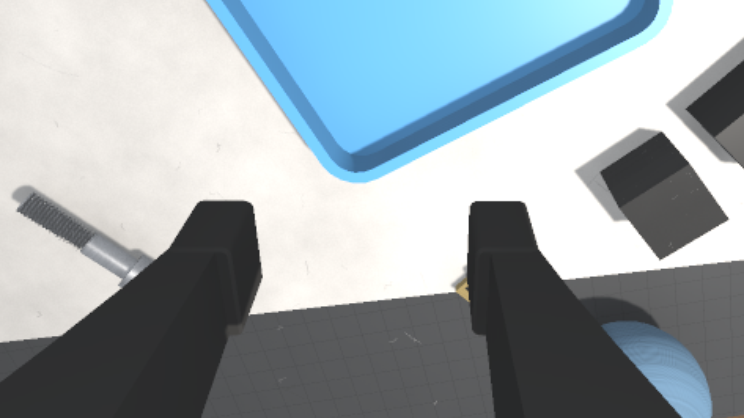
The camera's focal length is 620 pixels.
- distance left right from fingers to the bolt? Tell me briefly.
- Estimate: 15.8 centimetres to the left.
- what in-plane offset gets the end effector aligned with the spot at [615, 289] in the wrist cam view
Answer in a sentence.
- Translate 11.4 centimetres to the right and 15.5 centimetres down.
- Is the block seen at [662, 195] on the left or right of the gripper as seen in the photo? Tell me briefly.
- Right.
